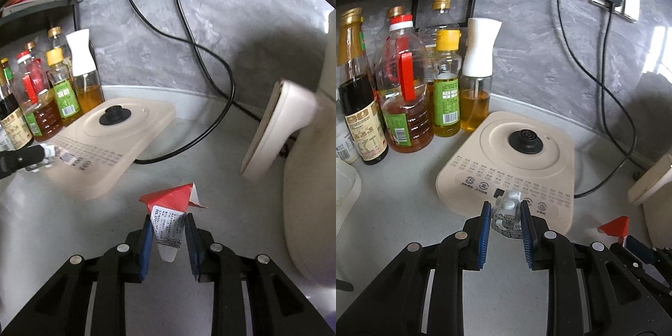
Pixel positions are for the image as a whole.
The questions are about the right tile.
Query: What depth does the camera see the surface at (413, 118) at, in cm? Number only.
Result: 19.7
Query: Guess how far the crumpled silver pill blister pack near (507, 214) is from the lens. Report lengths in cm. Number only.
Result: 11.0
Query: Need the closer of the surface at (473, 39) and the surface at (604, 140) to the camera.
Result: surface at (473, 39)
Query: How far back from the lens is the surface at (554, 151), in cm? Number only.
Result: 25.0
